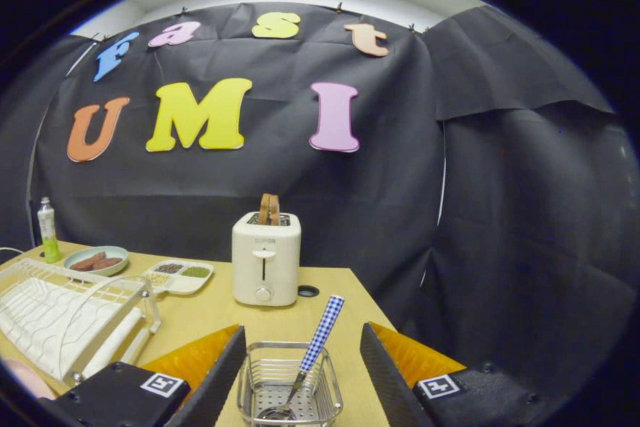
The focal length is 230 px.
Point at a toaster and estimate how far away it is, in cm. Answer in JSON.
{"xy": [263, 244], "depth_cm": 38.0}
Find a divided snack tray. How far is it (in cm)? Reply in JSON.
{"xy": [177, 277], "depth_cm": 46.2}
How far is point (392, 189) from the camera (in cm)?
75.9
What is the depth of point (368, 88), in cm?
65.7
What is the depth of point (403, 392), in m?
0.066
